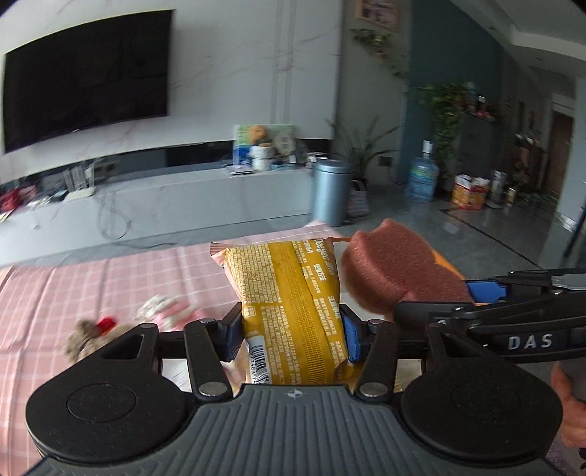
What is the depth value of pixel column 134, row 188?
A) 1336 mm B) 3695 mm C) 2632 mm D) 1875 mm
A
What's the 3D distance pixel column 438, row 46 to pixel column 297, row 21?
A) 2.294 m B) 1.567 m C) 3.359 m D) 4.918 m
B
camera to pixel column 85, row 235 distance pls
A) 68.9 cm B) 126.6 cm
B
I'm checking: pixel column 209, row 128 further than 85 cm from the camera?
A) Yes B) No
A
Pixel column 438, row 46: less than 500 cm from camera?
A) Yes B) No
A
